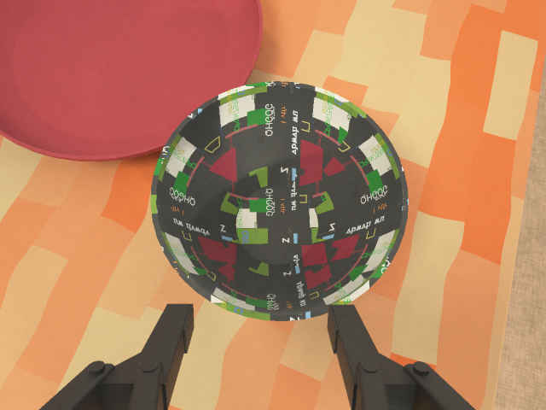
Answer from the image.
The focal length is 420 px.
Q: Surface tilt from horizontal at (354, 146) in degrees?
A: 63
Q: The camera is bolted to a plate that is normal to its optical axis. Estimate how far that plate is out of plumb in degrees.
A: 70
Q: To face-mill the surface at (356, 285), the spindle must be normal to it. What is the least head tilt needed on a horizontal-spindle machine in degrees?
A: 17
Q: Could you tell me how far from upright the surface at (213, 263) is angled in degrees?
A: 34
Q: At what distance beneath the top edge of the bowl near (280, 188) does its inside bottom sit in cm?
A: 6.0
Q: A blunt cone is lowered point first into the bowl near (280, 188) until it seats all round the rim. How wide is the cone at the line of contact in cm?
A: 12.7
